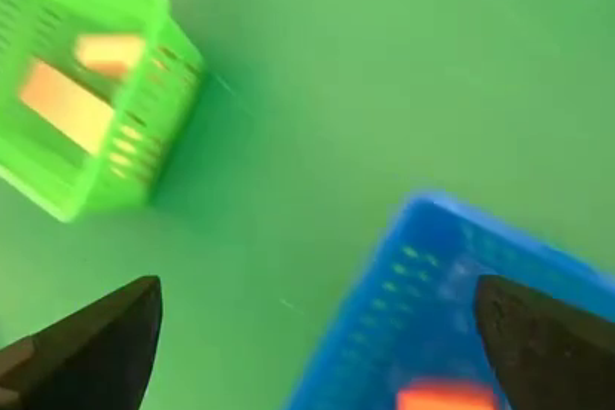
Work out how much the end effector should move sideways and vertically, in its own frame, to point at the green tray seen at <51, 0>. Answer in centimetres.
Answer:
Shift 14.6 cm left and 7.4 cm up.
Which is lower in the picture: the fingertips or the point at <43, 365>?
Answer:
In the picture, the point at <43, 365> appears lower than the fingertips.
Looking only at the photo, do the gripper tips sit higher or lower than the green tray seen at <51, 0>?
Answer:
The gripper tips are lower in the photo.
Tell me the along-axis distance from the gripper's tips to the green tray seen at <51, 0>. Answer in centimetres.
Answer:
Close to 22.9 cm.
